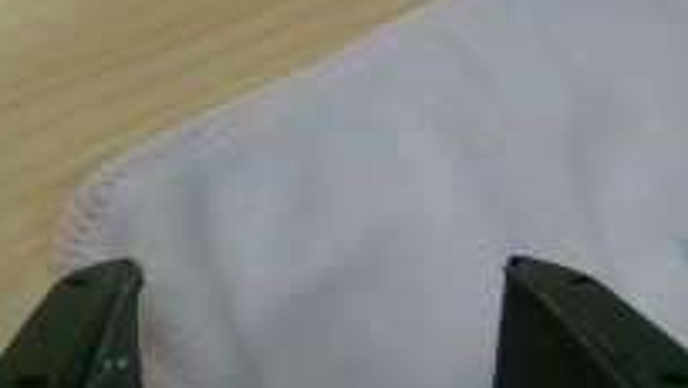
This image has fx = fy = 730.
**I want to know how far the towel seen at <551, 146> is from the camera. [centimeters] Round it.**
17 cm.

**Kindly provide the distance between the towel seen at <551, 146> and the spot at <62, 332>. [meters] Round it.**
0.13 m.

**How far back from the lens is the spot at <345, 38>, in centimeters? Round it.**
17 cm.

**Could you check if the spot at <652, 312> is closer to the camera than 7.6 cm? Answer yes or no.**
No.

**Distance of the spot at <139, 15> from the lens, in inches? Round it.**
6 in.

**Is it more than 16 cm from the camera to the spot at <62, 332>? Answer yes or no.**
No.

